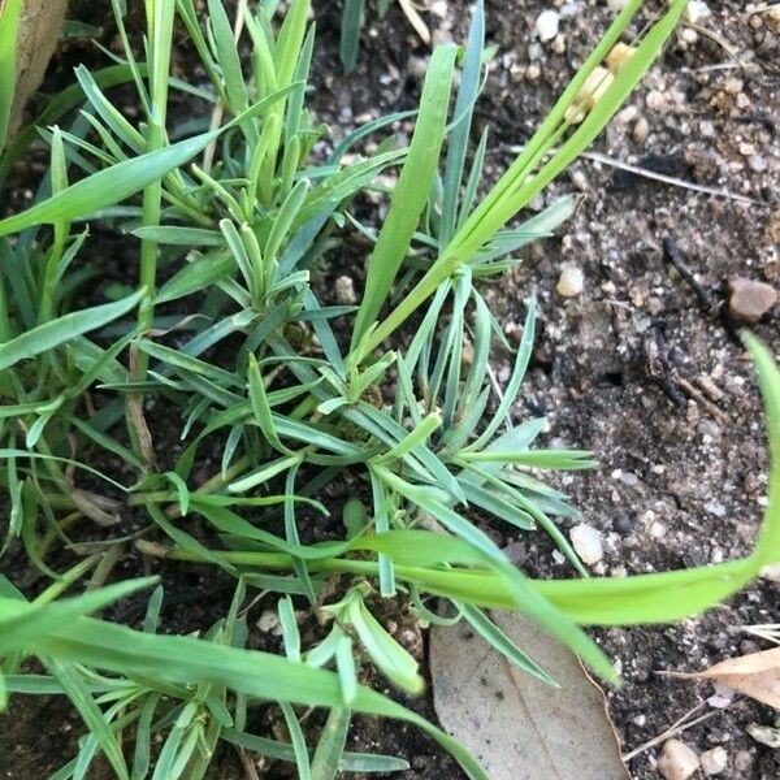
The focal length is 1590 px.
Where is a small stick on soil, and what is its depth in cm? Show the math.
Pixel: (671, 180)
Edge pixels: (583, 155), (768, 207)
Span in the image = √((768 - 583)² + (207 - 155)²) = 192 px
Physical span ≈ 4.5 cm
Depth = focal length × physical span / span in the image = 1590 × 4.5 / 192 = 37.3 cm
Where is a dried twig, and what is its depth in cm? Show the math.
Pixel: (672, 731)
Edge pixels: (623, 759), (724, 707)
Span in the image = √((724 - 623)² + (759 - 707)²) = 114 px
Physical span ≈ 2.5 cm
Depth = focal length × physical span / span in the image = 1590 × 2.5 / 114 = 34.9 cm
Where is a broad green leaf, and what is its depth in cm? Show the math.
Pixel: (410, 190)
Edge pixels: (352, 346), (454, 47)
Span in the image = √((454 - 352)² + (346 - 47)²) = 316 px
Physical span ≈ 6.1 cm
Depth = focal length × physical span / span in the image = 1590 × 6.1 / 316 = 30.7 cm
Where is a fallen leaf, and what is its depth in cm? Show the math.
Pixel: (521, 706)
Edge pixels: (430, 644), (625, 779)
Span in the image = √((625 - 430)² + (779 - 644)²) = 237 px
Physical span ≈ 5.1 cm
Depth = focal length × physical span / span in the image = 1590 × 5.1 / 237 = 34.2 cm
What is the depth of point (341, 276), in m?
0.360
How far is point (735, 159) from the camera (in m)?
0.374
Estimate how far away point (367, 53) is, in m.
0.379
